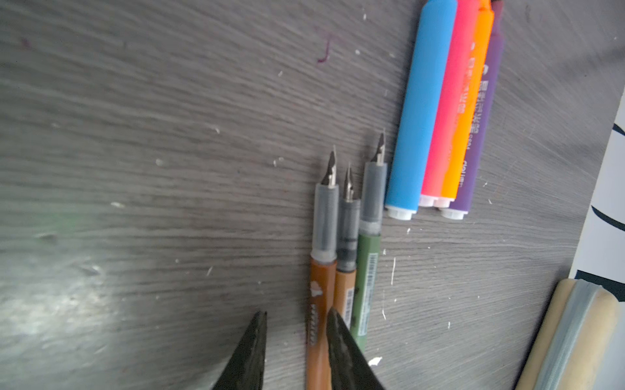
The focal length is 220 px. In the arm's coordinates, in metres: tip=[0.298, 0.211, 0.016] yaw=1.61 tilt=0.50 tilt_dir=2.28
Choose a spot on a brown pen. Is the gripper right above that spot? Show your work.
Brown pen: pixel (321, 287)
Spot straight below the gripper: (288, 308)
Offset right in the picture ≈ 0.013 m
Offset up in the picture ≈ 0.013 m
Picture right, in the arm's axes = (cos(yaw), sin(yaw)) = (cos(1.61), sin(1.61)) = (-0.039, 0.999)
Picture up, in the arm's axes = (-sin(yaw), cos(yaw)) = (-0.999, -0.039)
Move = offset right × picture right + offset up × picture up = 0.013 × (-0.039, 0.999) + 0.013 × (-0.999, -0.039) = (-0.013, 0.012) m
Goal = tip + move = (0.298, 0.211) + (-0.013, 0.012) = (0.285, 0.223) m
Distance to move = √((-0.013)² + 0.012²) = 0.018 m
Lined up (within 0.02 m)? 0.018 < 0.02, so yes
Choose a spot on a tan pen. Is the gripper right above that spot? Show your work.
Tan pen: pixel (343, 290)
Spot straight below the gripper: (288, 308)
Offset right in the picture ≈ 0.023 m
Offset up in the picture ≈ 0.009 m
Picture right, in the arm's axes = (cos(yaw), sin(yaw)) = (cos(1.61), sin(1.61)) = (-0.039, 0.999)
Picture up, in the arm's axes = (-sin(yaw), cos(yaw)) = (-0.999, -0.039)
Move = offset right × picture right + offset up × picture up = 0.023 × (-0.039, 0.999) + 0.009 × (-0.999, -0.039) = (-0.010, 0.023) m
Goal = tip + move = (0.298, 0.211) + (-0.010, 0.023) = (0.288, 0.234) m
Distance to move = √((-0.010)² + 0.023²) = 0.025 m
Lined up (within 0.02 m)? 0.025 ≥ 0.02, so no
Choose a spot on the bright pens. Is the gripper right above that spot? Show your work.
Bright pens: pixel (439, 111)
Spot straight below the gripper: (288, 308)
Offset right in the picture ≈ 0.078 m
Offset up in the picture ≈ 0.087 m
Picture right, in the arm's axes = (cos(yaw), sin(yaw)) = (cos(1.61), sin(1.61)) = (-0.039, 0.999)
Picture up, in the arm's axes = (-sin(yaw), cos(yaw)) = (-0.999, -0.039)
Move = offset right × picture right + offset up × picture up = 0.078 × (-0.039, 0.999) + 0.087 × (-0.999, -0.039) = (-0.090, 0.075) m
Goal = tip + move = (0.298, 0.211) + (-0.090, 0.075) = (0.208, 0.286) m
Distance to move = √((-0.090)² + 0.075²) = 0.117 m
Lined up (within 0.02 m)? 0.117 ≥ 0.02, so no
